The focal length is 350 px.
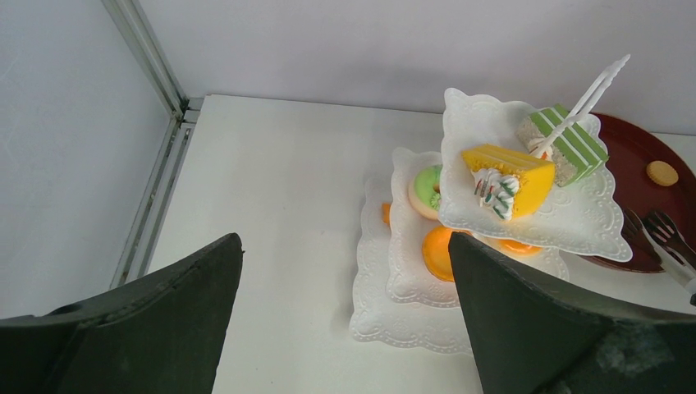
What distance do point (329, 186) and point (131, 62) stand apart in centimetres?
35.4

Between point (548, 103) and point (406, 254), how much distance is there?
0.445 metres

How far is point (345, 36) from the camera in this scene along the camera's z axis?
52.3cm

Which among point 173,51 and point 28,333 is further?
point 173,51

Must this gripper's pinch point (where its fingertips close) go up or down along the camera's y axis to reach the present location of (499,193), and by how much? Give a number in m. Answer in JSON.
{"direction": "up", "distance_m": 0.021}

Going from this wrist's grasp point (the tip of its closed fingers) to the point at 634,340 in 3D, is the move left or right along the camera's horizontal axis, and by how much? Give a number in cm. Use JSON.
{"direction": "right", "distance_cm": 4.5}

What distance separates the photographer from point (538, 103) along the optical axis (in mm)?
624

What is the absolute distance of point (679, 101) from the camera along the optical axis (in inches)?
23.67

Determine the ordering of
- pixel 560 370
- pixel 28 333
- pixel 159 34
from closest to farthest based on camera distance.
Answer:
pixel 28 333, pixel 560 370, pixel 159 34

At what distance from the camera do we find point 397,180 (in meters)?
0.414

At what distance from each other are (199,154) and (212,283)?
1.706 ft

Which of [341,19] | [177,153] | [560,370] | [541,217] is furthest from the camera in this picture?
[177,153]

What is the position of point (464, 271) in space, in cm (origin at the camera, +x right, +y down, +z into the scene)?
(4.2, 2.7, 13.1)

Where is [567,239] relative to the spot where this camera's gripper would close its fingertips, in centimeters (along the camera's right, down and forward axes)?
(16.9, 1.4, 12.0)

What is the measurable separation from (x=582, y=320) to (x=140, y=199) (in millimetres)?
653

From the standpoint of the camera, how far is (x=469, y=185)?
0.281 metres

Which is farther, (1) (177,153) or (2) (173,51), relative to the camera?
(1) (177,153)

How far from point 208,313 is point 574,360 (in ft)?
0.327

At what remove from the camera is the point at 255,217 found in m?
0.539

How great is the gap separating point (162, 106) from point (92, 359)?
0.665 m

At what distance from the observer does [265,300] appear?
1.590 ft

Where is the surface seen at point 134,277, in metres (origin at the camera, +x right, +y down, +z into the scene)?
(-0.324, 0.118, 0.525)

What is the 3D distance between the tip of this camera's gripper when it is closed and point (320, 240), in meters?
0.384

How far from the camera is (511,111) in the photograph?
1.071ft

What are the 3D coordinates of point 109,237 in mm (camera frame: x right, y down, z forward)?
(-356, 59, 518)

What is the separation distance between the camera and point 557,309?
0.073 meters

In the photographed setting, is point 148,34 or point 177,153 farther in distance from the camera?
point 177,153
